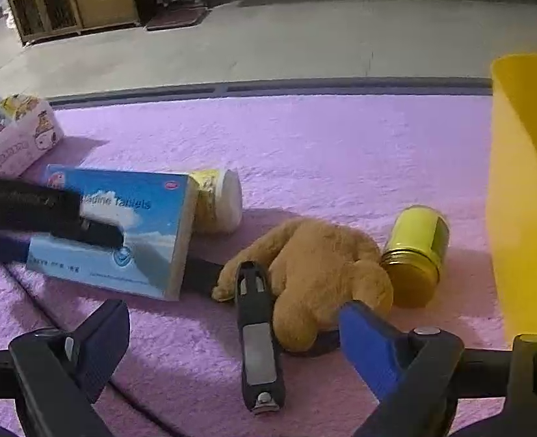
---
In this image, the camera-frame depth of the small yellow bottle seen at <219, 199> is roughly 320 millimeters.
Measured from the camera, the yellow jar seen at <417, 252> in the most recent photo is 266 millimeters away.
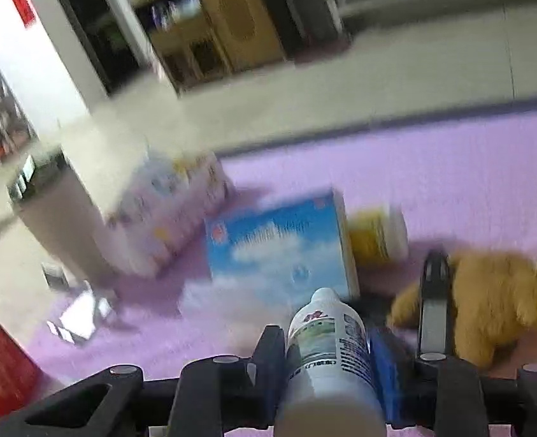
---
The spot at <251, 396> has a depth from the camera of 90 millimeters.
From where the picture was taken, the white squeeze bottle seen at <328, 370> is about 102 millimeters away.
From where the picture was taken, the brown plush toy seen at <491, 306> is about 248 millimeters away.
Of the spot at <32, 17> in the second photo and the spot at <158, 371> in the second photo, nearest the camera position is the spot at <158, 371> in the second photo.
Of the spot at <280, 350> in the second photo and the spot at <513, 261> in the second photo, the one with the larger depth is the spot at <513, 261> in the second photo.
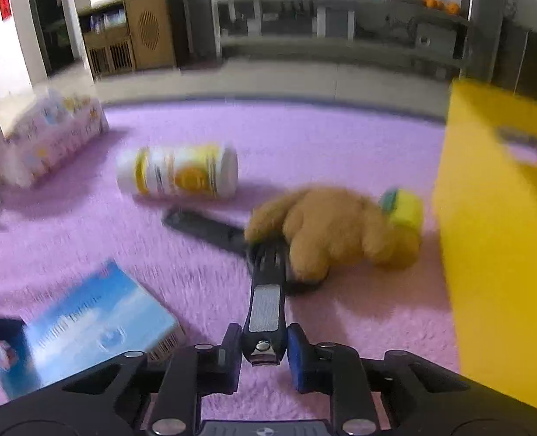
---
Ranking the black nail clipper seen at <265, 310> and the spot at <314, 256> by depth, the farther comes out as the spot at <314, 256>.
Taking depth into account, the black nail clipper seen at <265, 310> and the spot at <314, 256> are 58 millimeters apart.
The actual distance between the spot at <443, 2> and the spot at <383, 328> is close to 2360 millimeters.
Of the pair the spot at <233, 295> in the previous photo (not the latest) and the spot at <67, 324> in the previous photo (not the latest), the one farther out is the spot at <67, 324> in the previous photo (not the latest).
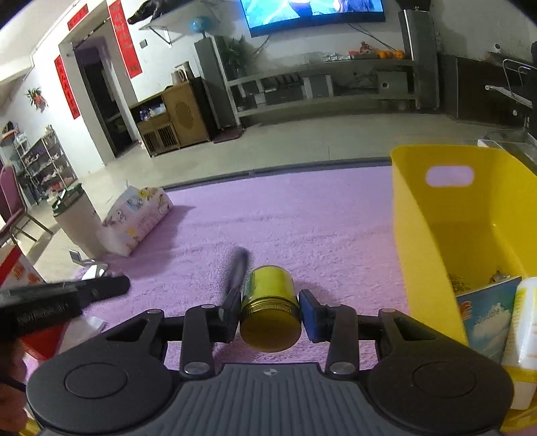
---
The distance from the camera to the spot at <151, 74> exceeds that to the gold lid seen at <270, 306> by 1982 millimeters.
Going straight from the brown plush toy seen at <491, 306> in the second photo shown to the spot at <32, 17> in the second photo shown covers 4066 millimeters.
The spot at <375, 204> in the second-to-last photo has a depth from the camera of 215 millimeters.
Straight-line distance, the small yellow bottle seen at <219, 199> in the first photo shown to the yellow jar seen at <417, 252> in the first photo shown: 133 millimeters.
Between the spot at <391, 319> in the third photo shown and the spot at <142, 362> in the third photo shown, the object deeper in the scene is the spot at <391, 319> in the third photo shown.
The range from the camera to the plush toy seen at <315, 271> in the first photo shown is 259 millimeters.
